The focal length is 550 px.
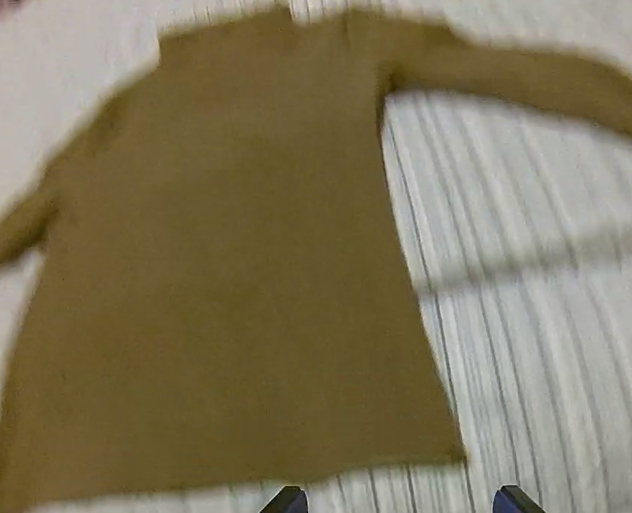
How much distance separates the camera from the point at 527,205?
1.052 feet

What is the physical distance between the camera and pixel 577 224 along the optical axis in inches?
11.83

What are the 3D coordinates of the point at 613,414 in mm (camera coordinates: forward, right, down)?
(226, 139, 71)

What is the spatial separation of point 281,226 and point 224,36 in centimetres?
34.4

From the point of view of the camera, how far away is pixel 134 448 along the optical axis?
0.317 m

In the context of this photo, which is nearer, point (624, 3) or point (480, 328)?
point (480, 328)

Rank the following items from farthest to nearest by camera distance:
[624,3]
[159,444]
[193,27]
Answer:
[193,27], [624,3], [159,444]

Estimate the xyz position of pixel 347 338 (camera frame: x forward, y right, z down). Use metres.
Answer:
(0.304, 0.017, 0.045)

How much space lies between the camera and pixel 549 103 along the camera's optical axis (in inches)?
14.42

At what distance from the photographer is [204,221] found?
1.357 feet

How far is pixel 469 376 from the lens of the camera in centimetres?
26.5

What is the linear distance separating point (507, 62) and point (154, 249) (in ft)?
1.022

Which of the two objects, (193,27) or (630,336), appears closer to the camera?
(630,336)

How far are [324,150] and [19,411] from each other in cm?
30.8

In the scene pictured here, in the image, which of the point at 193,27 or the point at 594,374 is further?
the point at 193,27

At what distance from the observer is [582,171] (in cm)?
32.3

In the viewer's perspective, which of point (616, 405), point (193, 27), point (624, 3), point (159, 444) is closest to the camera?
point (616, 405)

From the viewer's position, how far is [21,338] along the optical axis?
42.6cm

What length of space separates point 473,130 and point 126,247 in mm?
279

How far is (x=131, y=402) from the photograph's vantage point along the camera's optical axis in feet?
1.112

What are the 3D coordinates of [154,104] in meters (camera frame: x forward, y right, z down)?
(0.571, -0.176, -0.168)

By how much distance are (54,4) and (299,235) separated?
1089 millimetres

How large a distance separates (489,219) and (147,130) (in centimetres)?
36.5
